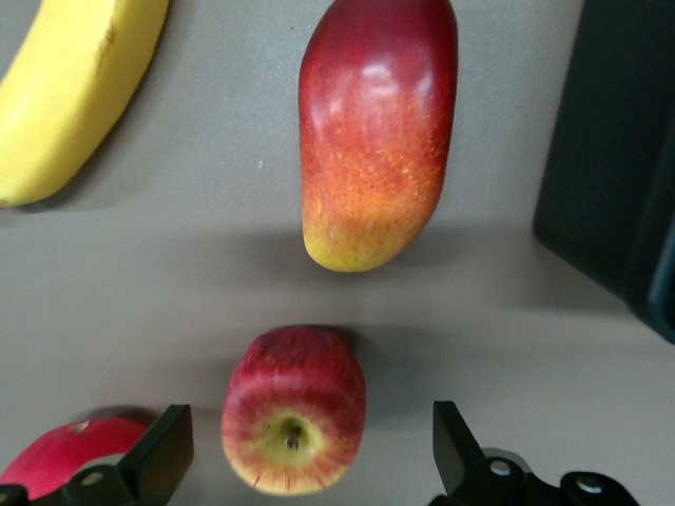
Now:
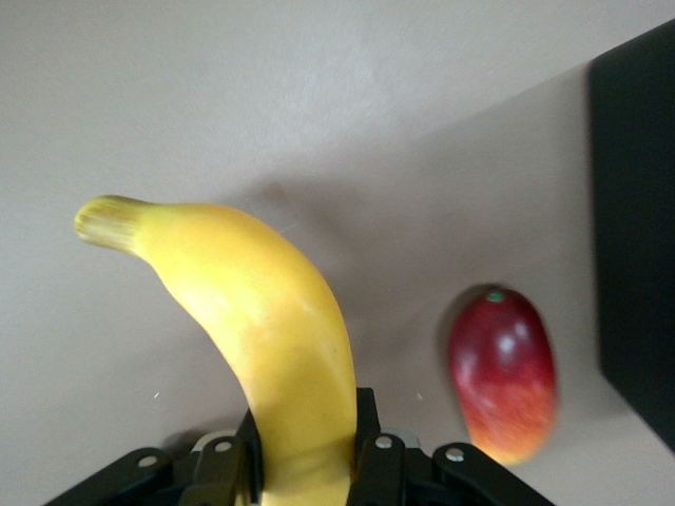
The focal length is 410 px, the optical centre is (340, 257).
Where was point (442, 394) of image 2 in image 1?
[292, 171]
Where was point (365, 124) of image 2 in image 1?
out of view
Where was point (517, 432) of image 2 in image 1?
[361, 183]
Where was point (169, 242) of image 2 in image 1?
moved
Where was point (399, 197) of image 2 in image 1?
out of view
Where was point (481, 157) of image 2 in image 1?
out of view
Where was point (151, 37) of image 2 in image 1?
out of view
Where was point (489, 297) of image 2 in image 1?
out of view
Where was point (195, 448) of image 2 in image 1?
on the gripper
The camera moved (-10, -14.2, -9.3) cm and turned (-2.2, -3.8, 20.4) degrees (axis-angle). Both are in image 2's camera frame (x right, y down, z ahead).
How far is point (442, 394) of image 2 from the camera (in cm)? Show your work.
In image 1: (292, 171)
Lens distortion: small
With the camera's turn undone = (292, 171) rotated by (2.2, 3.8, -20.4) degrees = (289, 173)
Disparity in y = 173 − 394 = -221 px
Pixels from centre = 173 − 257 = -84 px
Depth = (focal length × move down − pixels from centre × move ahead) / disparity = (410 × (-14.2) − (-84) × (-9.3)) / (-221) = (-5822 − 781.2) / (-221) = -6603.2 / (-221) = 29.9 cm
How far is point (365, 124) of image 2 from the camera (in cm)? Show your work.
In image 1: out of view, so can't triangulate
Estimated depth ≈ 24.6 cm
